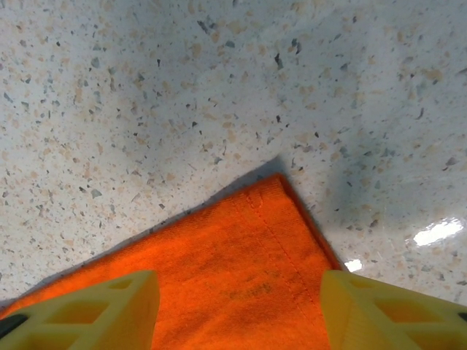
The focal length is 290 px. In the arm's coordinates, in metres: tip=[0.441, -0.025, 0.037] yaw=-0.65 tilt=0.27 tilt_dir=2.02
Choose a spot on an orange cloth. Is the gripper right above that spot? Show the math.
Orange cloth: at (241, 265)
Spot straight below the gripper: (252, 246)
Gap right in the picture ≈ -0.005 m
Gap up in the picture ≈ -0.011 m
Picture right, in the arm's axes = (cos(yaw), sin(yaw)) = (cos(-0.65), sin(-0.65)) = (0.796, -0.605)
Picture up, in the arm's axes = (-sin(yaw), cos(yaw)) = (0.605, 0.796)
Move = gap right · picture right + gap up · picture up = -0.005 · (0.796, -0.605) + (-0.011) · (0.605, 0.796) = (-0.011, -0.006) m
Goal = tip + move = (0.441, -0.025) + (-0.011, -0.006) = (0.430, -0.031) m
Distance to move = √((-0.011)² + (-0.006)²) = 0.013 m
Lined up (within 0.02 m)? 0.013 < 0.02, so yes
